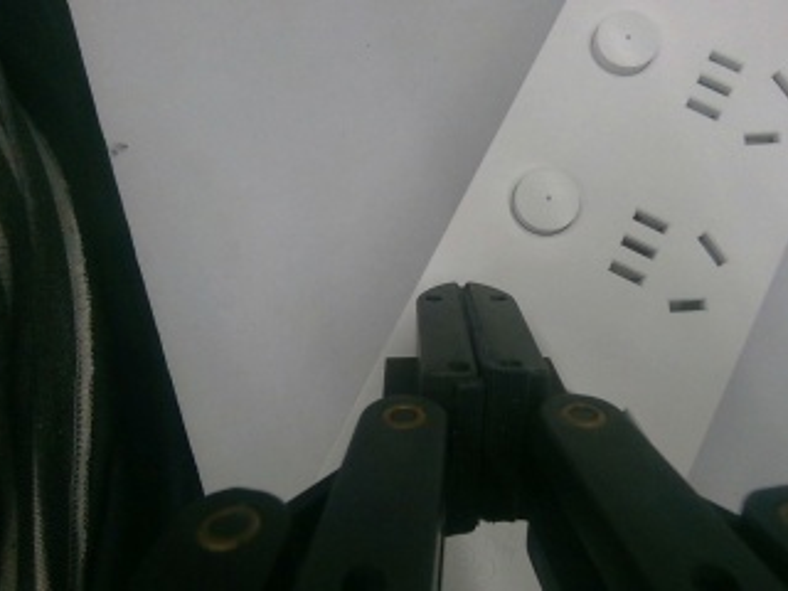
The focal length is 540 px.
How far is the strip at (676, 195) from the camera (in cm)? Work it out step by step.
True size ~ 6.7 cm
Edge pixels: (506, 120), (785, 243)
Size in the image = sqrt((785 - 506)**2 + (243 - 120)**2) = 305 px
Depth = focal length * true size / size in the image = 540 * 6.7 / 305 = 11.9 cm
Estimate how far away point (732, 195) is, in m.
0.118
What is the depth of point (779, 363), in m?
0.143
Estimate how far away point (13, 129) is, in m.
0.204
